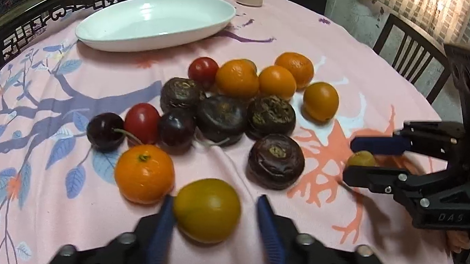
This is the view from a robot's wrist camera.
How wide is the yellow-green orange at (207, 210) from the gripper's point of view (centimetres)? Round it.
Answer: 3 centimeters
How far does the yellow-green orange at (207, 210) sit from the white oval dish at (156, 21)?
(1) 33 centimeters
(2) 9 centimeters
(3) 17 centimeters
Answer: 1
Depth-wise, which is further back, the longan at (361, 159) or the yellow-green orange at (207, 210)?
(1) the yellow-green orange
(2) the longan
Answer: 2
